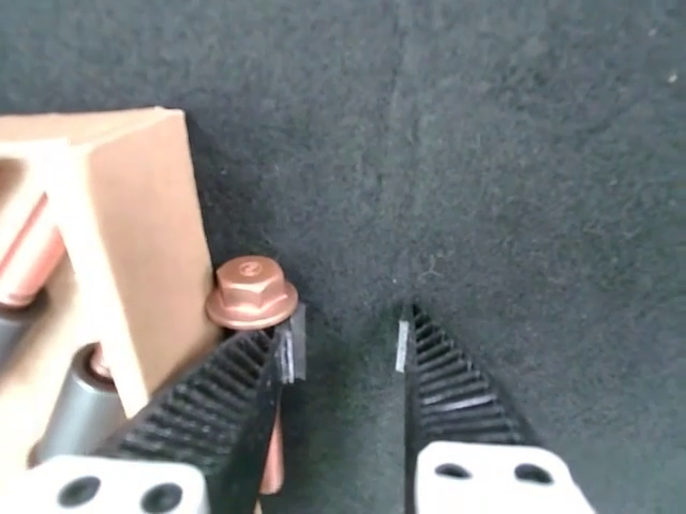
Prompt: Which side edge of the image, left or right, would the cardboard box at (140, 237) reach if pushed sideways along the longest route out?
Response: Right

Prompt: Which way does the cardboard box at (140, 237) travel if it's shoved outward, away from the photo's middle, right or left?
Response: Left

